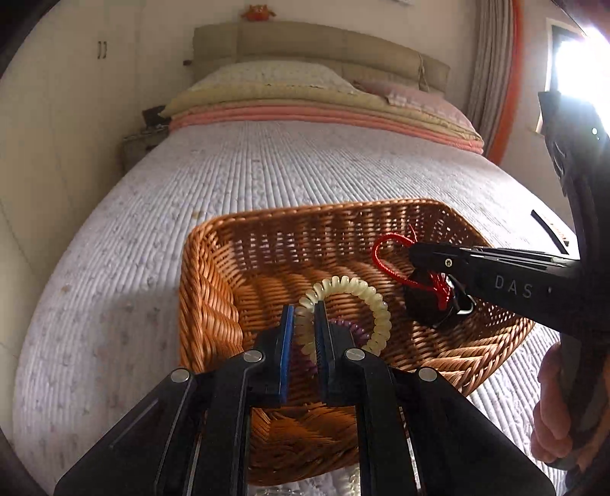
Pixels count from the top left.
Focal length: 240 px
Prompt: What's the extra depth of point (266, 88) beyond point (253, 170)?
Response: 34.7 cm.

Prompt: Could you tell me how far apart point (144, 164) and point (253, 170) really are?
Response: 30.5 cm.

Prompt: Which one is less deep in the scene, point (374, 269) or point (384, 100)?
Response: Point (374, 269).

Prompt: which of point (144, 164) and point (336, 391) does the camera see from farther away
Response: Point (144, 164).

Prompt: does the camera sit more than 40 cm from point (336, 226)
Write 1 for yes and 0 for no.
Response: 0

